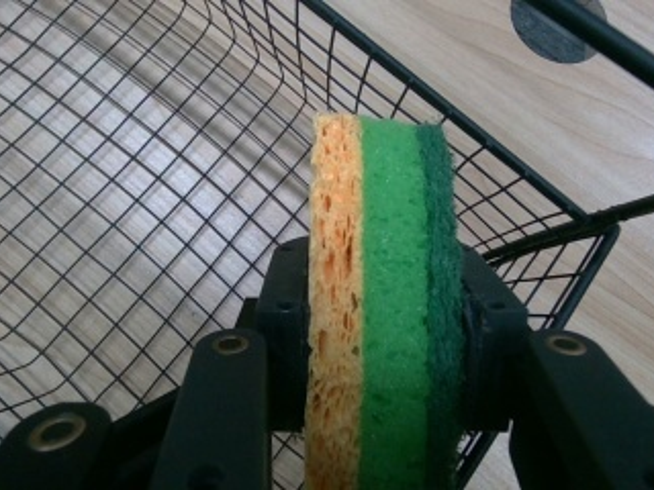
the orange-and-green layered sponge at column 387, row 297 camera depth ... 7.2 cm.
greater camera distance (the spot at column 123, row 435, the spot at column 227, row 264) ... The spot at column 227, row 264.
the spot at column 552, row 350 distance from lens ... 7.0 cm.
